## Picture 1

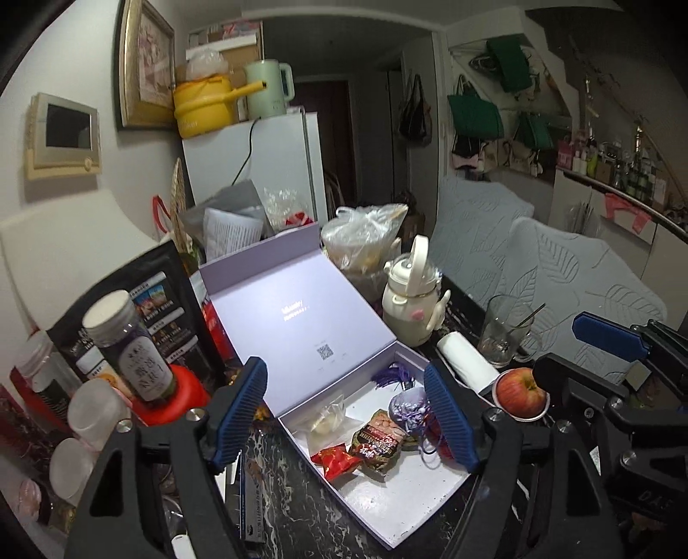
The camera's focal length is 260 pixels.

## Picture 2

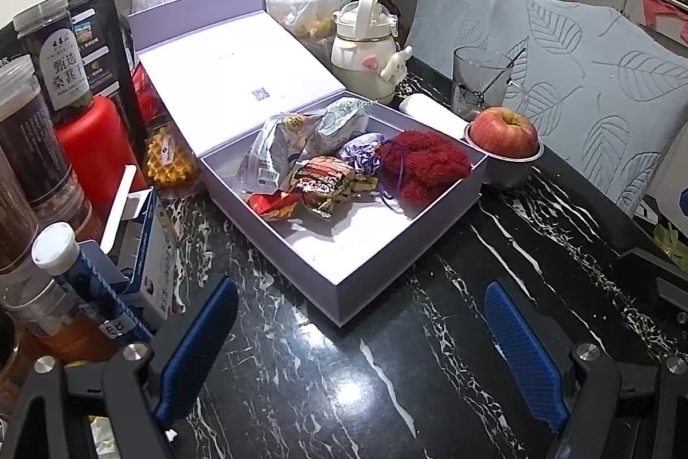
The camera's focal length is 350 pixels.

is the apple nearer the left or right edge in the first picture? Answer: right
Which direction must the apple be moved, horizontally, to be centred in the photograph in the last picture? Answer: left
